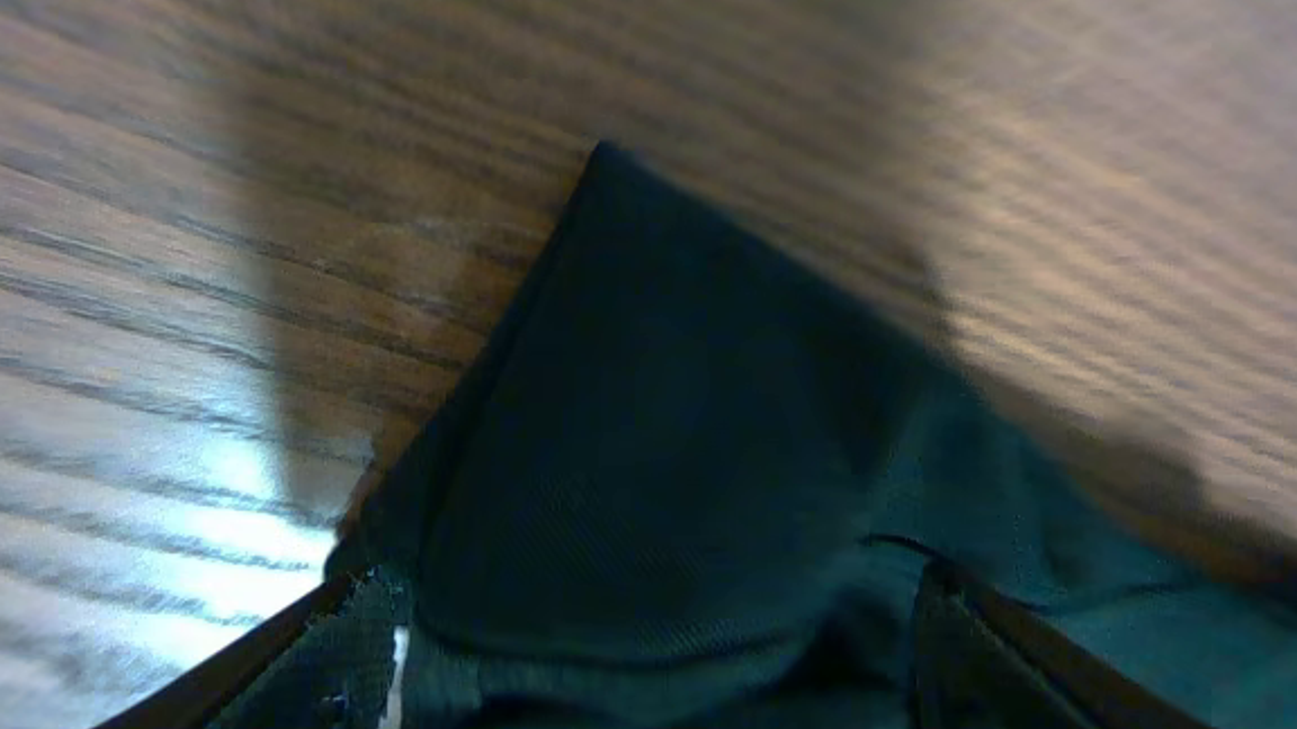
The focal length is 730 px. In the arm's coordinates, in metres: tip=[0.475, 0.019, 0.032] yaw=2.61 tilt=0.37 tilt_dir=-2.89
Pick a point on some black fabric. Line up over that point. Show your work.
Black fabric: pixel (692, 475)
Where the gripper would land: (582, 495)
Gap right in the image: about 0.020 m
Gap up in the image: about 0.002 m
Image right, in the arm's axes = (cos(yaw), sin(yaw)) = (cos(2.61), sin(2.61)) = (-0.862, 0.507)
Image up, in the arm's axes = (-sin(yaw), cos(yaw)) = (-0.507, -0.862)
Move = gap right * image right + gap up * image up = 0.020 * (-0.862, 0.507) + 0.002 * (-0.507, -0.862) = (-0.018, 0.008) m
New position = tip + move = (0.475, 0.019) + (-0.018, 0.008) = (0.457, 0.027) m
Distance to move = sqrt((-0.018)^2 + 0.008^2) = 0.01970 m
Already lined up (within 0.02 m)? 0.01970 < 0.02, so yes
